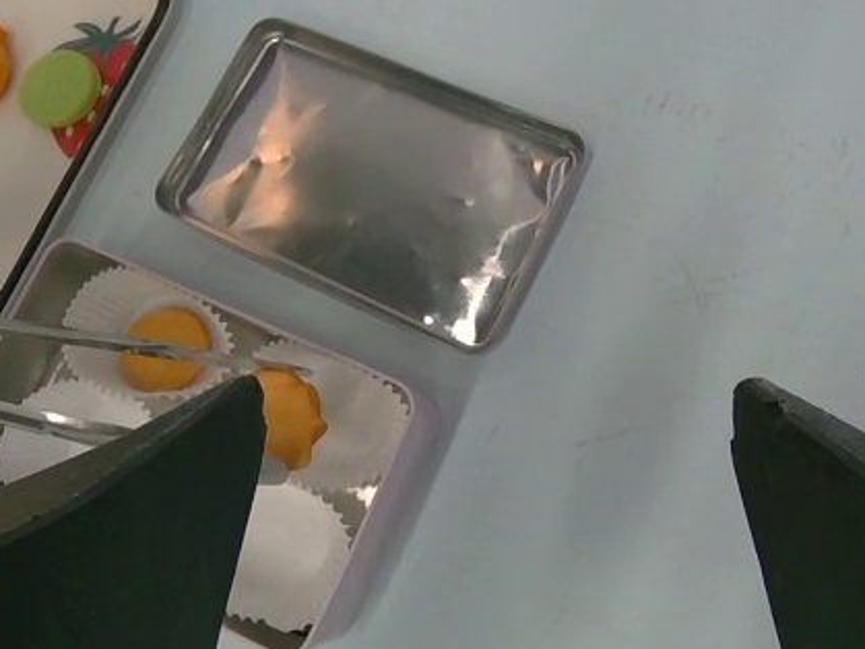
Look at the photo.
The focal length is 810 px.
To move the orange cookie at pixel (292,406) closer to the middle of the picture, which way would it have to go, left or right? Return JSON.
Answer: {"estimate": "right"}
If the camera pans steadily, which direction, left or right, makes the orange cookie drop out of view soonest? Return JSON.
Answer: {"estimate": "right"}
